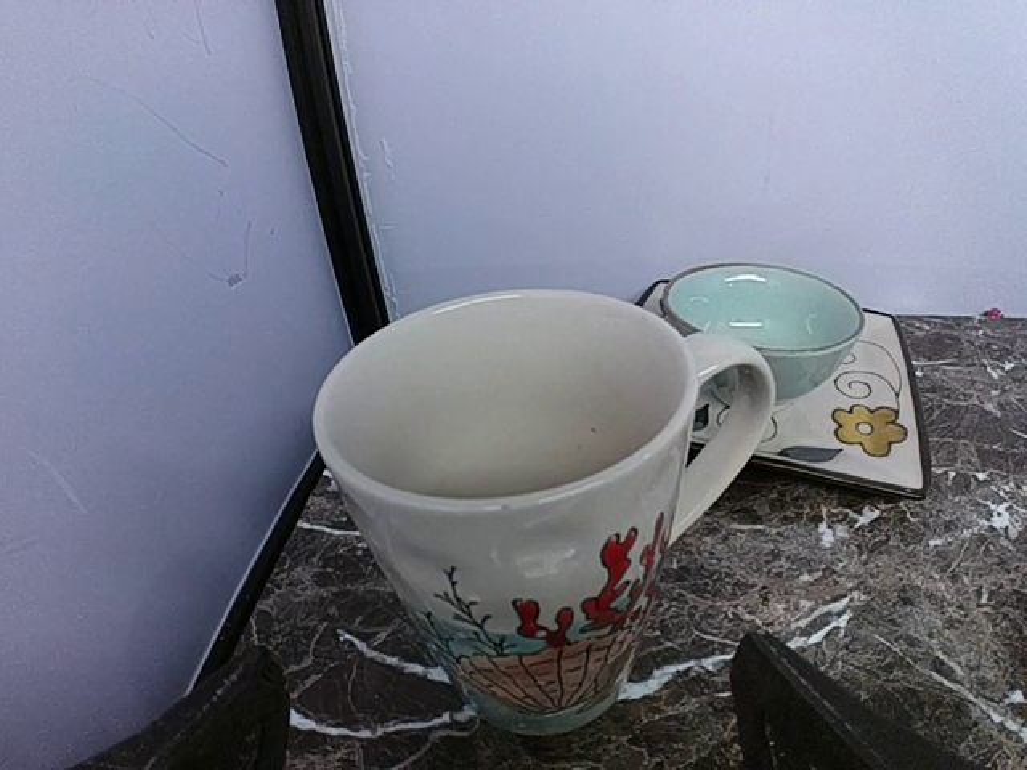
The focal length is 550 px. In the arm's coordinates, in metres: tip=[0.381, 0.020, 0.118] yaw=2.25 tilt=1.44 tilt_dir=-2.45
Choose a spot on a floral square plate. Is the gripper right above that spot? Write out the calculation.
Floral square plate: at (851, 433)
Spot straight below the gripper: below the picture
Gap right in the picture ~ 0.191 m
Gap up in the picture ~ 0.170 m
Picture right, in the arm's axes = (cos(yaw), sin(yaw)) = (cos(2.25), sin(2.25)) = (-0.628, 0.778)
Picture up, in the arm's axes = (-sin(yaw), cos(yaw)) = (-0.778, -0.628)
Move = gap right * picture right + gap up * picture up = 0.191 * (-0.628, 0.778) + 0.170 * (-0.778, -0.628) = (-0.252, 0.042) m
Goal = tip + move = (0.381, 0.020) + (-0.252, 0.042) = (0.129, 0.062) m
Length of the move = sqrt((-0.252)**2 + 0.042**2) = 0.255 m
Lined up (within 0.02 m)? 0.255 >= 0.02, so no
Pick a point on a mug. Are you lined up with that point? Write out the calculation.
Mug: at (501, 433)
Spot straight below the gripper: below the picture
Gap right in the picture ~ -0.004 m
Gap up in the picture ~ 0.093 m
Picture right, in the arm's axes = (cos(yaw), sin(yaw)) = (cos(2.25), sin(2.25)) = (-0.628, 0.778)
Picture up, in the arm's axes = (-sin(yaw), cos(yaw)) = (-0.778, -0.628)
Move = gap right * picture right + gap up * picture up = -0.004 * (-0.628, 0.778) + 0.093 * (-0.778, -0.628) = (-0.070, -0.062) m
Goal = tip + move = (0.381, 0.020) + (-0.070, -0.062) = (0.311, -0.042) m
Length of the move = sqrt((-0.070)**2 + (-0.062)**2) = 0.094 m
Lined up (within 0.02 m)? 0.094 >= 0.02, so no
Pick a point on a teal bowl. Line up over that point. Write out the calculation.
Teal bowl: at (787, 312)
Spot straight below the gripper: below the picture
Gap right in the picture ~ 0.173 m
Gap up in the picture ~ 0.242 m
Picture right, in the arm's axes = (cos(yaw), sin(yaw)) = (cos(2.25), sin(2.25)) = (-0.628, 0.778)
Picture up, in the arm's axes = (-sin(yaw), cos(yaw)) = (-0.778, -0.628)
Move = gap right * picture right + gap up * picture up = 0.173 * (-0.628, 0.778) + 0.242 * (-0.778, -0.628) = (-0.297, -0.017) m
Goal = tip + move = (0.381, 0.020) + (-0.297, -0.017) = (0.084, 0.003) m
Length of the move = sqrt((-0.297)**2 + (-0.017)**2) = 0.297 m
Already lined up (within 0.02 m)? 0.297 >= 0.02, so no
